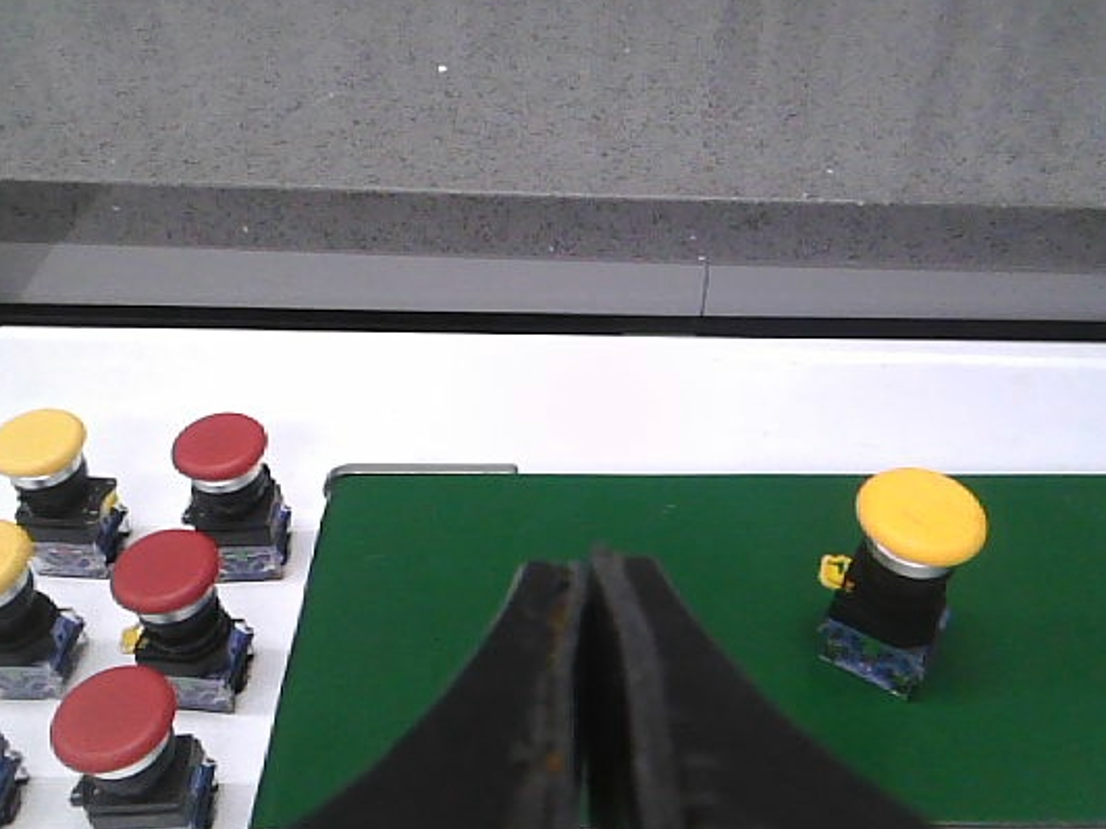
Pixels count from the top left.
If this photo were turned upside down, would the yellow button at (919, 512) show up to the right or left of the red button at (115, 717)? left
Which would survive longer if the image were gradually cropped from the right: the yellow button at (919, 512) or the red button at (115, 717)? the red button
